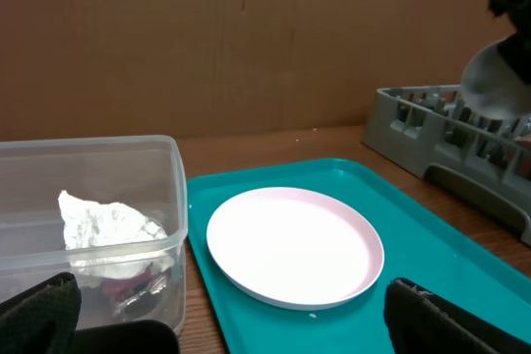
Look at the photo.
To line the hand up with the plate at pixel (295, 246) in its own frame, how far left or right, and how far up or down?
Move the gripper 69 mm right and 153 mm down.

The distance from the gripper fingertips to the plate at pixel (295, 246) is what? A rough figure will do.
My estimate: 274 mm.

